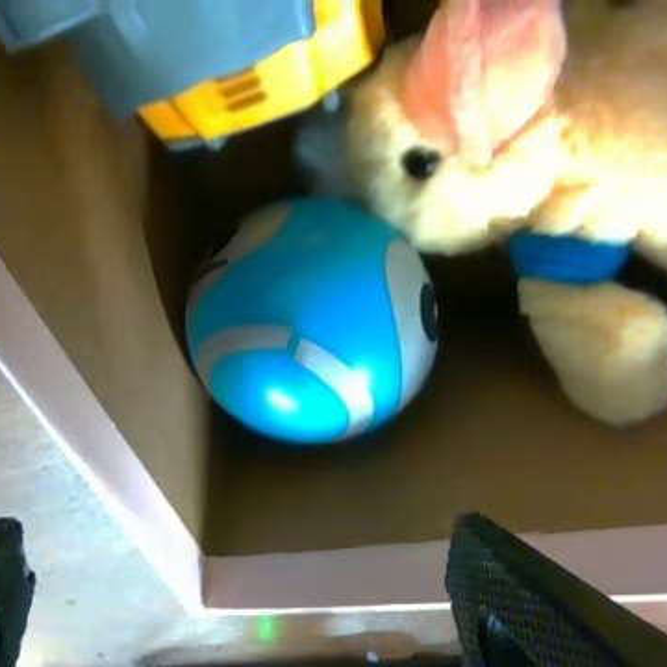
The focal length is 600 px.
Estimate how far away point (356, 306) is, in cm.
12.2
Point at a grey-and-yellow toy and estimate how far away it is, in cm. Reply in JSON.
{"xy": [189, 58], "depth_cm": 8.9}
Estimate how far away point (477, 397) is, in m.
0.149
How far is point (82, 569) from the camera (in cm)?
34.1
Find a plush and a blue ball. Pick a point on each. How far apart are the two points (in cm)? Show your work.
Plush: pixel (595, 149), depth ≈ 11.0 cm
Blue ball: pixel (312, 321), depth ≈ 12.1 cm
Gap in the image plane ≈ 6.0 cm
Depth gap = 12.1 - 11.0 = 1.1 cm
Distance = √(gap in the image plane² + depth gap²) = √(6.0² + 1.1²) = 6.1 cm
